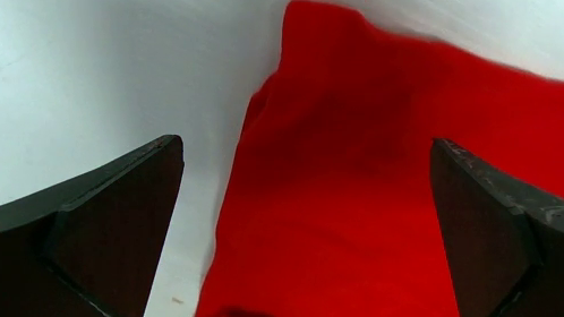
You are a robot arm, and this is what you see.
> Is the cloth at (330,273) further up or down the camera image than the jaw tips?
Down.
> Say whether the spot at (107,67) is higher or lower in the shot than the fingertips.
Higher.
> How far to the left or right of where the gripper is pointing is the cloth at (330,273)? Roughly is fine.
Right 1 cm.
